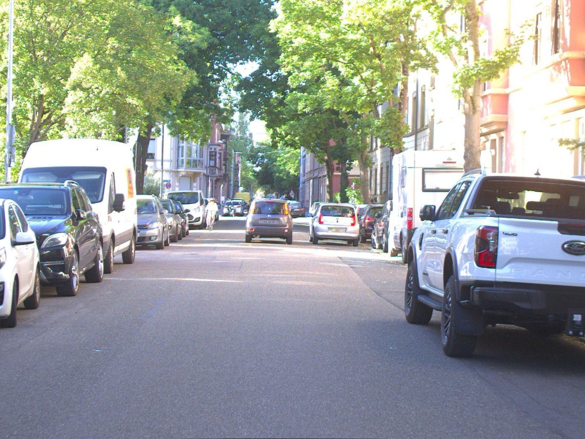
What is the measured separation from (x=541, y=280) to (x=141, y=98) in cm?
2836

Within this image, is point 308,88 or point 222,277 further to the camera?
point 308,88

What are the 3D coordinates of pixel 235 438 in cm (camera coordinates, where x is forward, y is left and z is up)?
(793, 36, -137)

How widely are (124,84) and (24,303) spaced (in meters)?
24.6

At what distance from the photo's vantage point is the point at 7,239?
14.5 metres

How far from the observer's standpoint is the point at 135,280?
72.5ft

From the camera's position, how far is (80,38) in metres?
48.3

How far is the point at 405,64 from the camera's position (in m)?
40.7

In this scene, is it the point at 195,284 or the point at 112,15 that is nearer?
the point at 195,284

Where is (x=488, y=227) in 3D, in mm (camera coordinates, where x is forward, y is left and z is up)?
(11330, -1769, -69)

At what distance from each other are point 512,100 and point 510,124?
773 millimetres

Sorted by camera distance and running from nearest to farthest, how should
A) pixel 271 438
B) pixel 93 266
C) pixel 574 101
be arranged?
pixel 271 438 < pixel 93 266 < pixel 574 101

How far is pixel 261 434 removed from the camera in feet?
26.6

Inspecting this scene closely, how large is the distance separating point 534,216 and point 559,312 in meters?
1.89

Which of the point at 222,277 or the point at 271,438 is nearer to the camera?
the point at 271,438

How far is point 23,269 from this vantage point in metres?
14.2

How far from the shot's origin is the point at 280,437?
799 cm

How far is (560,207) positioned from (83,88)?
2871 centimetres

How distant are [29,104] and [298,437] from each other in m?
35.5

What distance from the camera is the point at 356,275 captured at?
83.8 feet

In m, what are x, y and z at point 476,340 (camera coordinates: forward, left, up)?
(11.95, -1.75, -1.14)

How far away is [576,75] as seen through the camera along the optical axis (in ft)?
98.6

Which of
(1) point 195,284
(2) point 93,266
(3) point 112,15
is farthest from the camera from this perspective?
(3) point 112,15
